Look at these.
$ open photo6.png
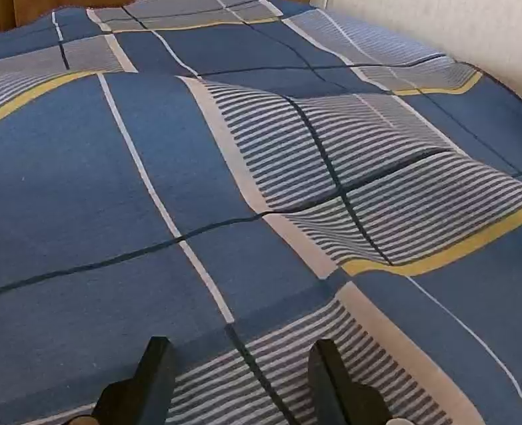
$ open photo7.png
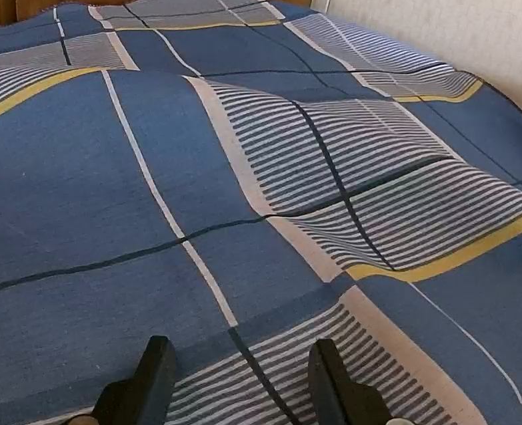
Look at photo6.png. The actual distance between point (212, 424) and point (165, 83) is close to 14.8 cm.
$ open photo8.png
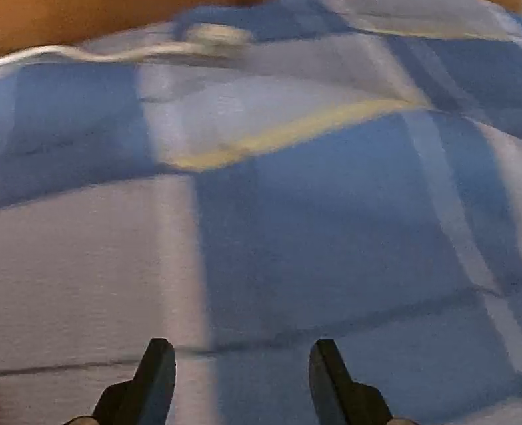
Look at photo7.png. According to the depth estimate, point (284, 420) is 10.5 cm from the camera.
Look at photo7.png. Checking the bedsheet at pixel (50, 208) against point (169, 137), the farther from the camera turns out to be point (169, 137).
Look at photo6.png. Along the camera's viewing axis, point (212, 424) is 10.2 cm out.
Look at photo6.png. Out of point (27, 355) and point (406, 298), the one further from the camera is point (406, 298).
